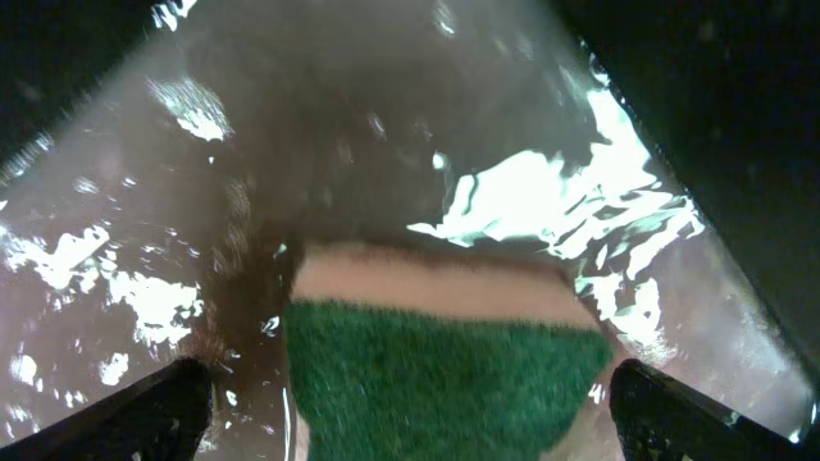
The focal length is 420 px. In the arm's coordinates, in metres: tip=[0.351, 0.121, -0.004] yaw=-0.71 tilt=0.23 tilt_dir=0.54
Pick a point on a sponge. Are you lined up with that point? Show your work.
Sponge: pixel (441, 372)
Spot straight below the gripper: (407, 378)
Offset right in the picture ≈ 0.007 m
Offset up in the picture ≈ 0.006 m
Picture right, in the arm's axes = (cos(yaw), sin(yaw)) = (cos(-0.71), sin(-0.71)) = (0.758, -0.652)
Picture up, in the arm's axes = (-sin(yaw), cos(yaw)) = (0.652, 0.758)
Move = offset right × picture right + offset up × picture up = 0.007 × (0.758, -0.652) + 0.006 × (0.652, 0.758) = (0.009, 0.000) m
Goal = tip + move = (0.351, 0.121) + (0.009, 0.000) = (0.360, 0.121) m
Length of the move = √(0.009² + 0.000²) = 0.009 m
Lined up (within 0.02 m)? 0.009 < 0.02, so yes
